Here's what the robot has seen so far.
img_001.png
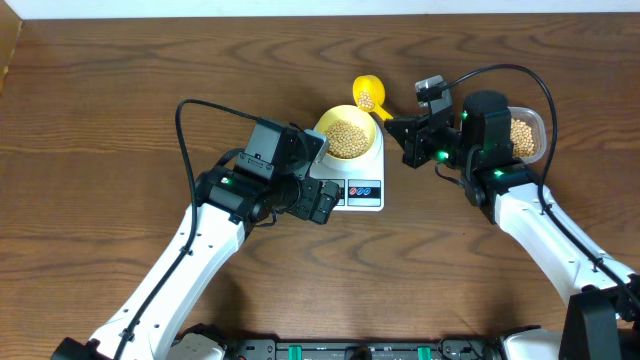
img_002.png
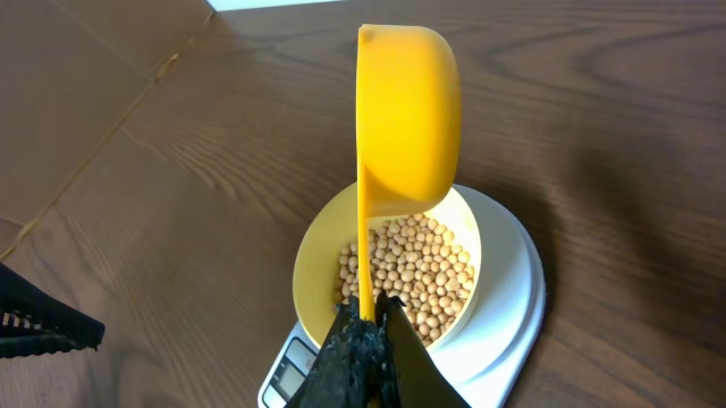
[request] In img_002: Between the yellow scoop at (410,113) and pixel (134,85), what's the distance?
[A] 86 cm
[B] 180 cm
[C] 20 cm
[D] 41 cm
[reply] A
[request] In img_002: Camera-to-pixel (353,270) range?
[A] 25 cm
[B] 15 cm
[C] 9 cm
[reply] A
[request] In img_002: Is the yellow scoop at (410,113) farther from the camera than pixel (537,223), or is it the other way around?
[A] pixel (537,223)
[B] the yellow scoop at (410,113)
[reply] A
